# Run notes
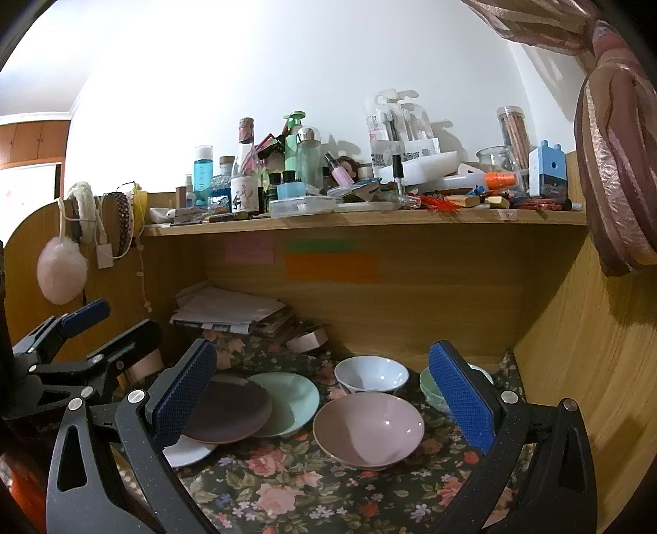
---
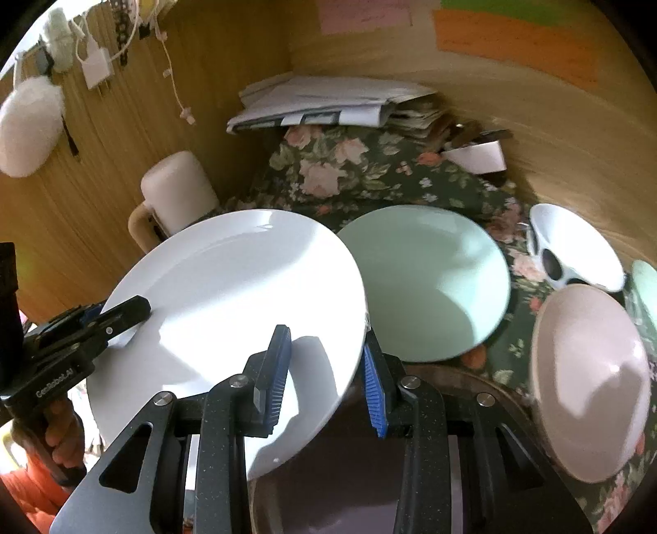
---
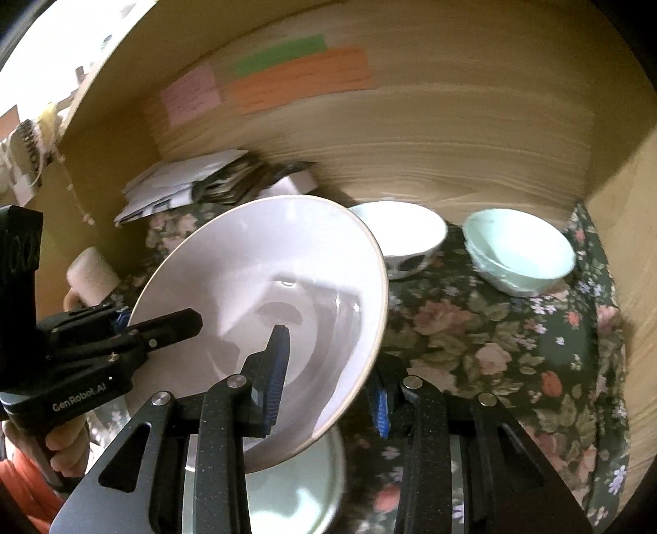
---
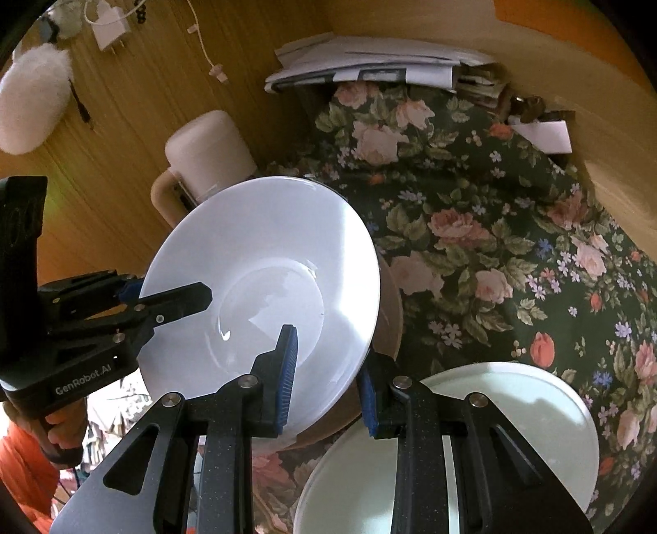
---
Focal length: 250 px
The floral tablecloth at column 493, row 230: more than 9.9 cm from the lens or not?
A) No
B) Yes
B
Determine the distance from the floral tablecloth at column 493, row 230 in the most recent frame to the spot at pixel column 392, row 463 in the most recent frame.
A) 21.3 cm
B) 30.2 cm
A
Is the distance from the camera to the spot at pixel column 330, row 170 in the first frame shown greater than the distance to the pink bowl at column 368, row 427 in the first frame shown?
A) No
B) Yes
B
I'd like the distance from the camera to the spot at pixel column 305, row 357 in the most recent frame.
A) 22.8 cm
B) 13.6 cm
B
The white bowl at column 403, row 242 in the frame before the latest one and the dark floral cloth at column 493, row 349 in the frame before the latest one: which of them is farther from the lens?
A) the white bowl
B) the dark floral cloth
A
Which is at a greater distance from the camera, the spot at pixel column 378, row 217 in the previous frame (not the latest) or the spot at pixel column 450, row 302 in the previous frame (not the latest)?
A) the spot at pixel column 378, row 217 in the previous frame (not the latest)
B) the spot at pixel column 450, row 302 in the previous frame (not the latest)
A
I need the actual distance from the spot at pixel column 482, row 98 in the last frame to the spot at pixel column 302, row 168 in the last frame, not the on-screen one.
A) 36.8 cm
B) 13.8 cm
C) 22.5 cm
C
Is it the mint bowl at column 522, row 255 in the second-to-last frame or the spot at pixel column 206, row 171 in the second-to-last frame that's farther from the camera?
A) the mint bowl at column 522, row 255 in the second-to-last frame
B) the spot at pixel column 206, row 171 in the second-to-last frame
B
